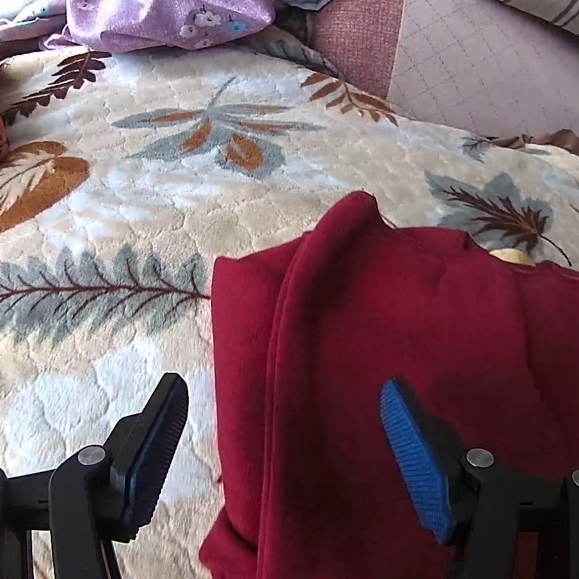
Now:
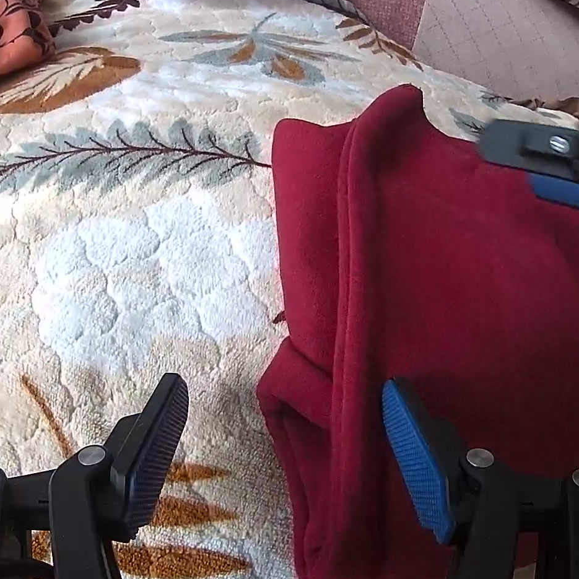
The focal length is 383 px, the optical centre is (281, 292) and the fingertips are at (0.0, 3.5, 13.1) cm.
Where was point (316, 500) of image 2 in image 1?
out of view
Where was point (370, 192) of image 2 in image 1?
[306, 340]
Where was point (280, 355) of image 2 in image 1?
[217, 526]
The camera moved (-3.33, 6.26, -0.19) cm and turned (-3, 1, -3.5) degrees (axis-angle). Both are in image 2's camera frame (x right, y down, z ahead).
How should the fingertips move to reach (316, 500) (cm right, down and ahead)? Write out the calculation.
In image 1: out of view, so can't triangulate
Estimated depth ≈ 11.5 cm
Right of the camera ≈ 1.2 cm
Down from the camera ≈ 7.0 cm
Offset = (right, down, depth) − fingertips = (1.2, 7.0, 11.5) − (0.0, 3.5, 13.1) = (1.2, 3.5, -1.6) cm
Between the fingers? no
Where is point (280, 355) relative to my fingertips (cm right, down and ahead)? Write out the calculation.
In image 1: (217, 526)
Lens distortion: too large to triangulate
Estimated depth ≈ 13.8 cm
Right of the camera = (x − centre x) × depth ÷ focal length = (280 − 281) × 13.8 ÷ 383 = 0.0 cm
Down from the camera = (y − centre y) × depth ÷ focal length = (355 − 292) × 13.8 ÷ 383 = 2.3 cm
Offset = (right, down, depth) − fingertips = (0.0, 2.3, 13.8) − (0.0, 3.5, 13.1) = (0.0, -1.2, 0.7) cm
Between the fingers? maybe
